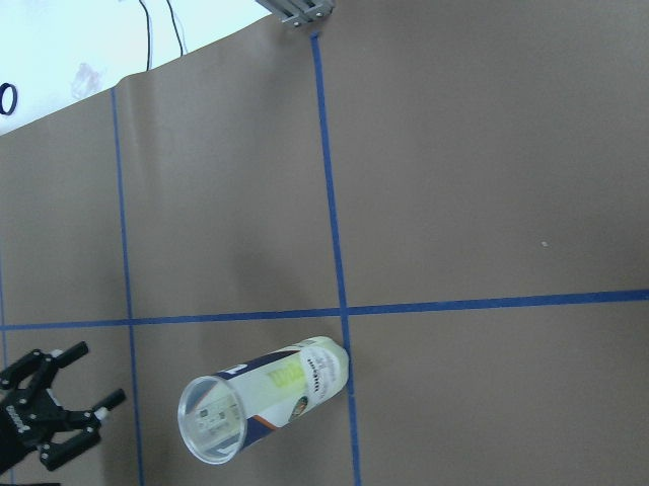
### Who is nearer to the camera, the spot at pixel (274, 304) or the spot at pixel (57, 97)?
The spot at pixel (274, 304), it seems.

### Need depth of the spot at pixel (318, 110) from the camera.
The spot at pixel (318, 110) sits about 59.7 centimetres away.

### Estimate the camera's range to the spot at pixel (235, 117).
The depth is 66.3 centimetres.

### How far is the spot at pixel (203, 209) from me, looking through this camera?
It's about 69.6 centimetres away.

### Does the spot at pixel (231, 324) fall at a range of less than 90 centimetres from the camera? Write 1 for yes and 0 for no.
1

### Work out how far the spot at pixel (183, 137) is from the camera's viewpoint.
Roughly 71.4 centimetres from the viewpoint.

